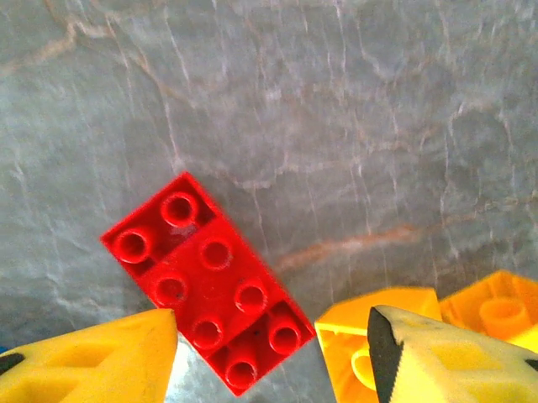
From the lens, the red lego at column 210, row 281 is about 9 centimeters away.
To grasp the red lego at column 210, row 281, the jaws have to slide left.
